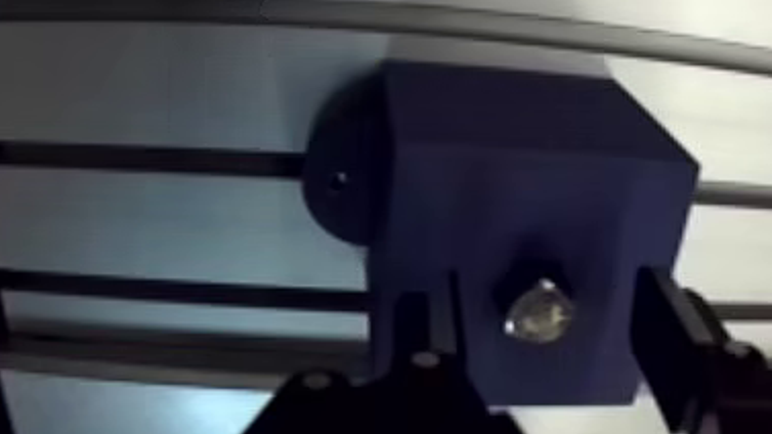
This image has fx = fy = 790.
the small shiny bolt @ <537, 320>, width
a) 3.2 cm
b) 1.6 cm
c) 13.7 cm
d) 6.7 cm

b)

